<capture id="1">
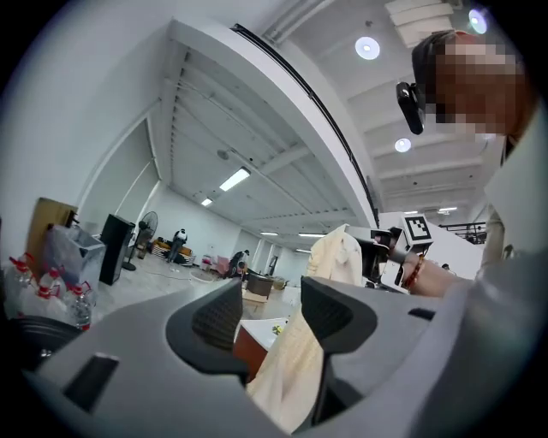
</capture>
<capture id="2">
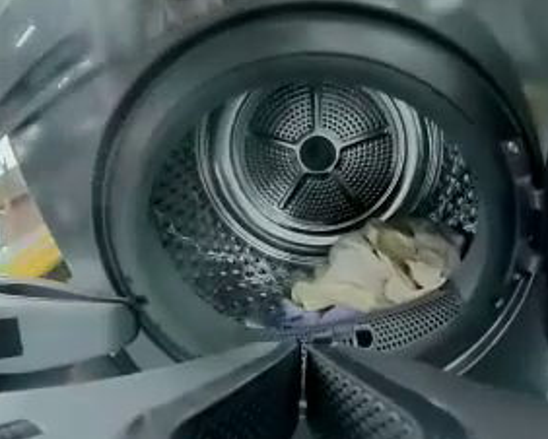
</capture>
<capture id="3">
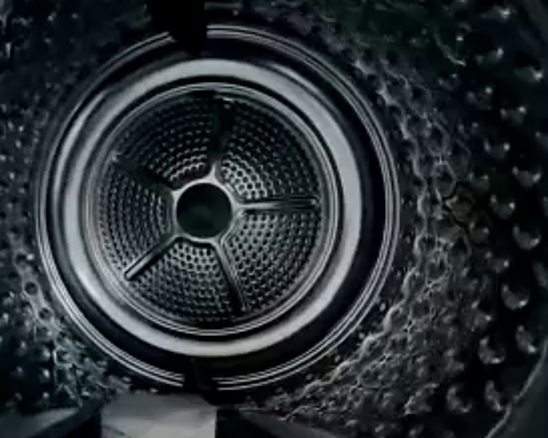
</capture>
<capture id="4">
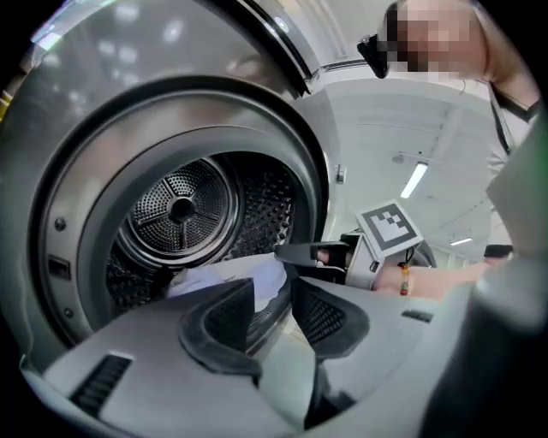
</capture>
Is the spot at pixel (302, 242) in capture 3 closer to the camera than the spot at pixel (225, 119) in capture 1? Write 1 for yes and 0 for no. 1
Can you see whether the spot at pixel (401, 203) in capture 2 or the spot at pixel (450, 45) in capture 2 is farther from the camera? the spot at pixel (401, 203) in capture 2
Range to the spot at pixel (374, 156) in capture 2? 0.68m
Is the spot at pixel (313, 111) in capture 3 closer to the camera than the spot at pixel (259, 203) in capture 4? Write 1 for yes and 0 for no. 1
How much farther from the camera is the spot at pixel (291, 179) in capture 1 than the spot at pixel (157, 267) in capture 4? 2.03m
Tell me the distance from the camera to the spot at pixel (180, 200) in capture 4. 0.47m
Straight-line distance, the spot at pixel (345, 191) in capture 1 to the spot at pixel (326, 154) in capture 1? 0.78m
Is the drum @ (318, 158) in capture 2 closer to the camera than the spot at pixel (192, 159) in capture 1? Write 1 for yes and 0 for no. 1
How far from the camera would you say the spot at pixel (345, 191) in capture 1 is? 1.85m
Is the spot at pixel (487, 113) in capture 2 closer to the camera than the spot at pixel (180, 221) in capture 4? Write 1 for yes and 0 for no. 1
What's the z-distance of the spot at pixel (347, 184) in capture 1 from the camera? 1.69m
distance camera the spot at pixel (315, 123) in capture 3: 0.50m
